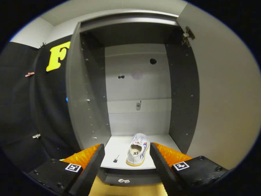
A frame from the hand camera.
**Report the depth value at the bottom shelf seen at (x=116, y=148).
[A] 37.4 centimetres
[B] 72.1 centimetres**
[A] 37.4 centimetres

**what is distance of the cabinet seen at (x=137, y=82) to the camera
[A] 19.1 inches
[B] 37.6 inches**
[A] 19.1 inches

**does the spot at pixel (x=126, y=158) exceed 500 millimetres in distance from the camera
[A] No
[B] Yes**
[A] No

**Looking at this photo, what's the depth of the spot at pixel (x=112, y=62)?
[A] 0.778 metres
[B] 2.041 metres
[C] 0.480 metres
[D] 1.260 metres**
[C] 0.480 metres

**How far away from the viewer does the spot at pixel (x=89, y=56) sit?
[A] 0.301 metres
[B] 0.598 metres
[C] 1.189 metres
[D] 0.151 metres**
[A] 0.301 metres

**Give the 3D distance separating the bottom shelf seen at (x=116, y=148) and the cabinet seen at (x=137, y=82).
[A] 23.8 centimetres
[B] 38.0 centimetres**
[B] 38.0 centimetres

